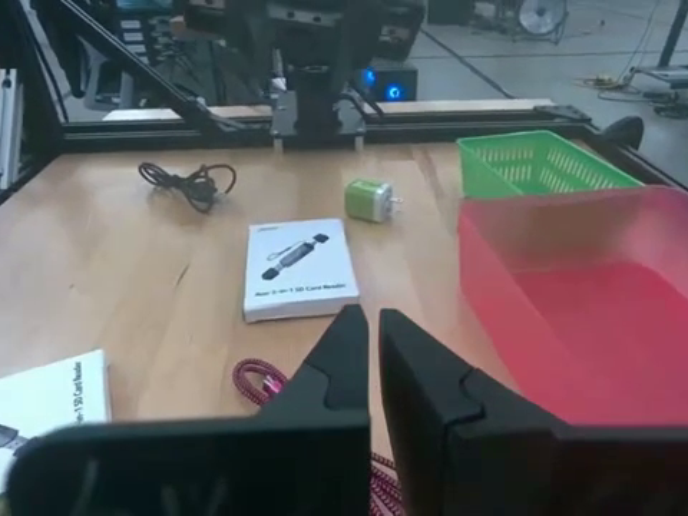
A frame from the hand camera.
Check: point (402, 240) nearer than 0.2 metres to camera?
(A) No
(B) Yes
(A) No
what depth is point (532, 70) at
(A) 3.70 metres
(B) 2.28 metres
(A) 3.70 metres
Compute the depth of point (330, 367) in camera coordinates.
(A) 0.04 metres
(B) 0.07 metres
(B) 0.07 metres
